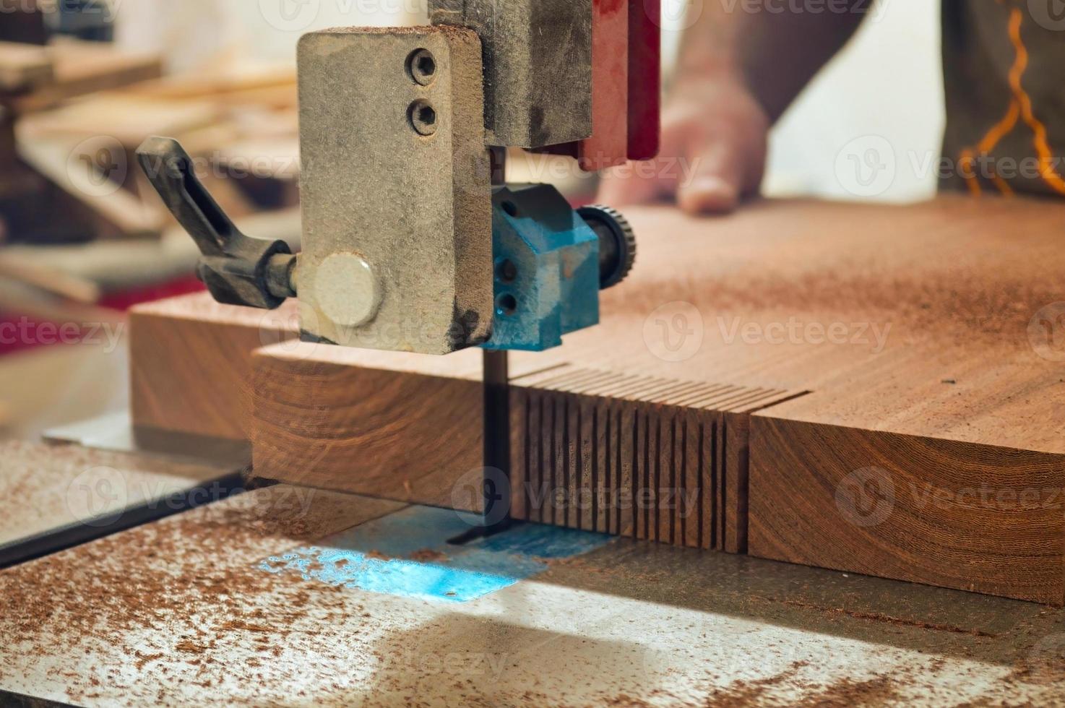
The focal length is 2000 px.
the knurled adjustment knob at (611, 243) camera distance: 0.642 metres
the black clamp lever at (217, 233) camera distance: 0.621 metres
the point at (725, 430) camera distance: 0.647 metres
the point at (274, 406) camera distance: 0.718 metres
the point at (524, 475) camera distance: 0.683 metres
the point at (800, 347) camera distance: 0.748 metres
